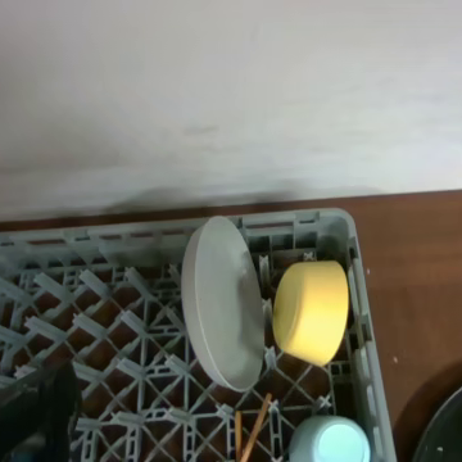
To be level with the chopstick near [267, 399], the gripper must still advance 279 millimetres.
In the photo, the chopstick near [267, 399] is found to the left of the gripper.
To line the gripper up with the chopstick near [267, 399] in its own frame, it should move 20 millimetres to the left and 316 millimetres down.
